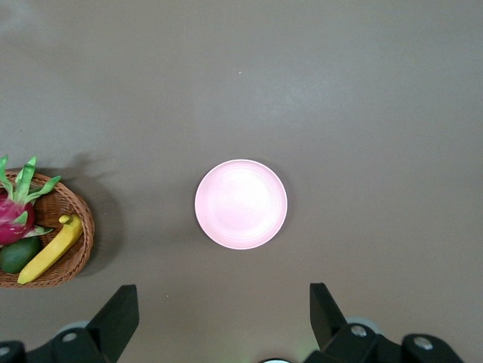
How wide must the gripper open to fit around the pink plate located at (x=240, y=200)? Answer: 19.7 centimetres
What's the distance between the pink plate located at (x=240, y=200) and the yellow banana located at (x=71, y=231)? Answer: 35.7 centimetres
